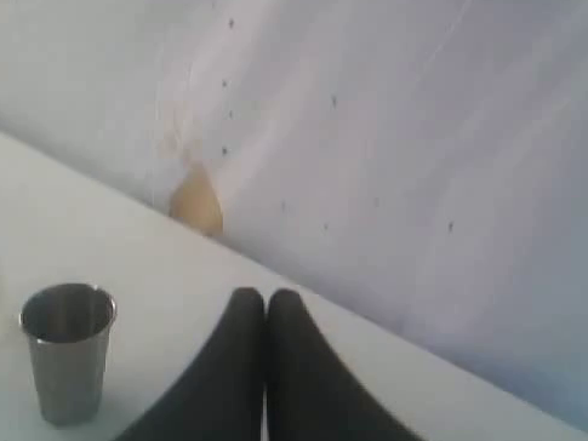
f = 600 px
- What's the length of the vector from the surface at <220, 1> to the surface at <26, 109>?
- 52.1 cm
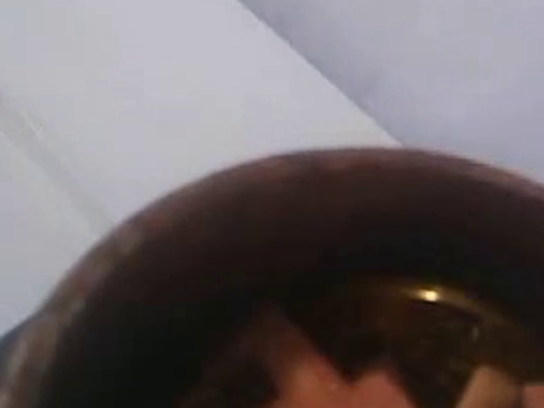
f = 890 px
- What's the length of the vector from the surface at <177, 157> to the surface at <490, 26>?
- 22.9 cm
